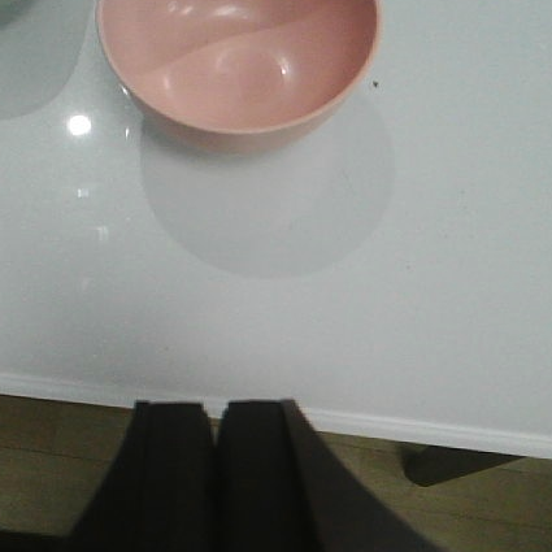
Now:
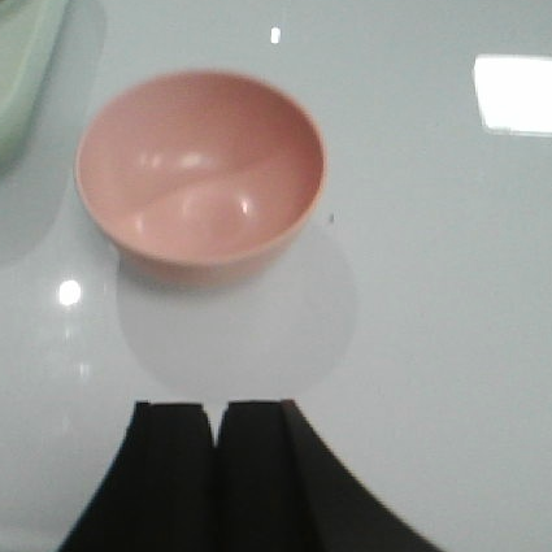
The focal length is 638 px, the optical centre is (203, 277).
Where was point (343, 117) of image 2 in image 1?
out of view
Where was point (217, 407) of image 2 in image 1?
[238, 278]
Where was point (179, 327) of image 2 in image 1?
[204, 195]
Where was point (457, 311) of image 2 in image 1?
[495, 194]
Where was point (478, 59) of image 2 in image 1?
out of view
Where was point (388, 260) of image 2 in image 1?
[429, 135]
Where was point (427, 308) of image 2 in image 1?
[464, 189]
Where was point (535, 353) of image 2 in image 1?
out of view
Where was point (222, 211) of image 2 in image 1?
[256, 70]
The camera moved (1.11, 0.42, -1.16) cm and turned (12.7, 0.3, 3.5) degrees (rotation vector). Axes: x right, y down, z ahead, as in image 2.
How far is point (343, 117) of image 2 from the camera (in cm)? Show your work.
Same point in image 1: out of view, so can't triangulate
Depth ≈ 44.6 cm
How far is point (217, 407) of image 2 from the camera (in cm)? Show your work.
Same point in image 1: (238, 278)
Lens distortion: small
Without the rotation = (238, 278) rotated by (-12.7, -0.3, -3.5) degrees = (240, 420)
Parallax in x = 240 − 217 = 23 px
Pixels from centre = 240 − 203 = 37 px
Depth = (focal length × move right − pixels from centre × move ahead) / parallax = (638 × 1.11 − 37 × (-1.16)) / 23 = (708.18 − (-42.92)) / 23 = 751.1 / 23 = 32.7 cm
